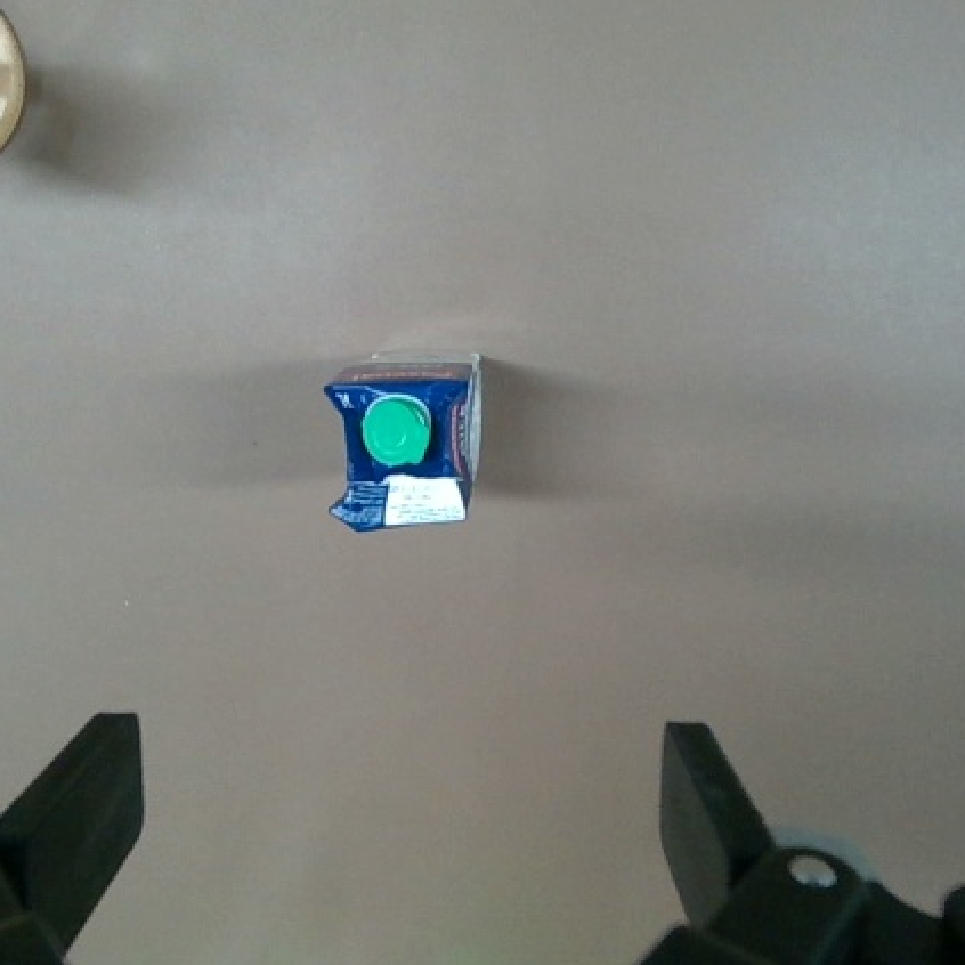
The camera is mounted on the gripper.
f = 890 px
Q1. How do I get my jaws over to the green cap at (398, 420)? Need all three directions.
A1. 1.9 centimetres to the left / 4.7 centimetres up / 25.9 centimetres forward.

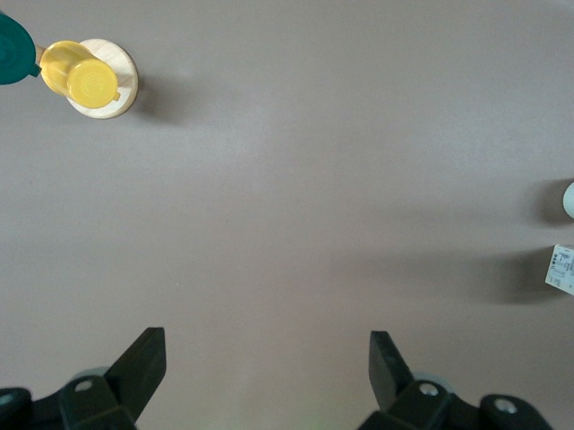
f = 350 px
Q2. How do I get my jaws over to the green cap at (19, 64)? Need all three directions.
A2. 26.3 centimetres to the left / 20.1 centimetres up / 20.2 centimetres forward.

